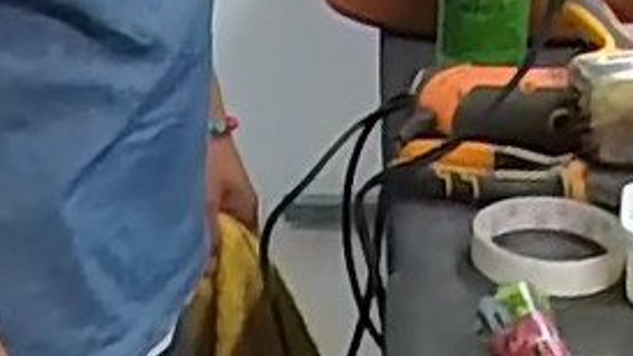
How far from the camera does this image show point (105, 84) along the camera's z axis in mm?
646

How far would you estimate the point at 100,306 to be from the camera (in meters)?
0.67

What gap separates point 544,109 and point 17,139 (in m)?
0.36

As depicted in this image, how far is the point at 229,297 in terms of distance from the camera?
1.01 metres

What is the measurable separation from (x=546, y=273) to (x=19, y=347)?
26.9cm

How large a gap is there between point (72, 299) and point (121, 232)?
2.53 inches

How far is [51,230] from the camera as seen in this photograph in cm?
62.8

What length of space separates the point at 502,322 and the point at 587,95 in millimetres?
225

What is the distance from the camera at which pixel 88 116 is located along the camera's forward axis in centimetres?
64.5

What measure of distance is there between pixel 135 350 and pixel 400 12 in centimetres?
46.1

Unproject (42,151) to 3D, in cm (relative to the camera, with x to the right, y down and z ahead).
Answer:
(-12.8, -1.2, 63.2)

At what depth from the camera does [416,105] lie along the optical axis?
0.85 metres

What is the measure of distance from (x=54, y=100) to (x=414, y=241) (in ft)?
0.81

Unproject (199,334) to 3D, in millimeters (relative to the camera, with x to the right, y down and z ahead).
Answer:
(-90, 121, 1034)

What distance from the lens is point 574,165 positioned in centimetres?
77.8

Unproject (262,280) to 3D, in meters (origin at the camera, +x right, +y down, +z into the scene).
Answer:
(-0.041, 0.078, 1.014)

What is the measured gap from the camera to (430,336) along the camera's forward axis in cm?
64.7

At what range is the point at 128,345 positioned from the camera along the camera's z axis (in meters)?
0.69
